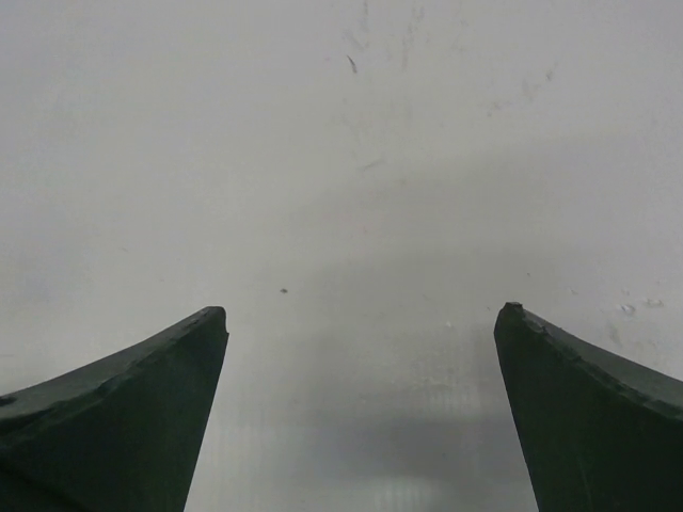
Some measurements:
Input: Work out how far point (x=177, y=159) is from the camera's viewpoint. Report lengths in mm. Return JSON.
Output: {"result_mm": 279}
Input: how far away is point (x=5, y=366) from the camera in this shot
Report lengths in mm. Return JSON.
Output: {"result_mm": 269}
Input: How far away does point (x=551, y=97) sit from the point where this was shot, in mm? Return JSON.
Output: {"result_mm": 212}
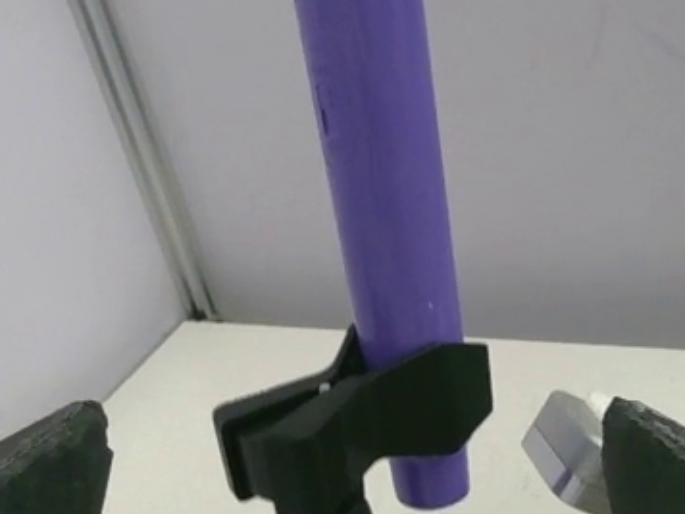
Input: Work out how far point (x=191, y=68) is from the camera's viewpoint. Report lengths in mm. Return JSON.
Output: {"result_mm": 822}
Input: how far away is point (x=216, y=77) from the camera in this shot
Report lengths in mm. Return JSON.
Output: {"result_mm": 817}
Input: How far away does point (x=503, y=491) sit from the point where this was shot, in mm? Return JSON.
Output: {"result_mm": 600}
